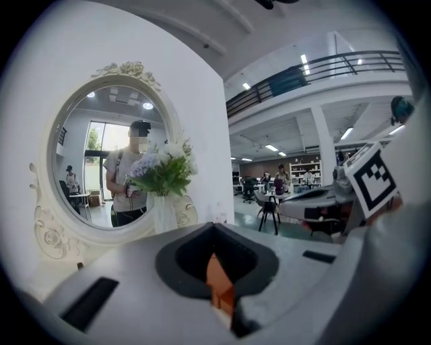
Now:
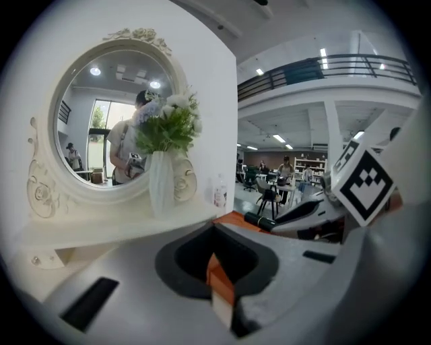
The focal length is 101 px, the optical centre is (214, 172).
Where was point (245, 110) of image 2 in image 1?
[236, 126]
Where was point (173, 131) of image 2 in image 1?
[171, 179]
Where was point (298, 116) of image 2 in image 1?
[287, 125]
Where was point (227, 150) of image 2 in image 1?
[222, 177]
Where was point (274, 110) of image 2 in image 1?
[263, 122]
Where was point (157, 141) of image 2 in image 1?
[158, 188]
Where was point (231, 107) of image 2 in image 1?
[223, 133]
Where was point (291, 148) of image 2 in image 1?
[285, 155]
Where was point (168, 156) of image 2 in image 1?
[168, 199]
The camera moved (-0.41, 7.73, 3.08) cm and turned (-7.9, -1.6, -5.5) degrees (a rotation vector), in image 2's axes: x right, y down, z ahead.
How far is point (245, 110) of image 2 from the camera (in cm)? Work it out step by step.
Match in image 1: (236, 126)
Lens distortion: too large to triangulate
Estimated depth: about 265.4 cm
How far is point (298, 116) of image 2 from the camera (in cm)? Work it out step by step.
Match in image 1: (287, 125)
Lens distortion: too large to triangulate
Estimated depth: about 233.6 cm
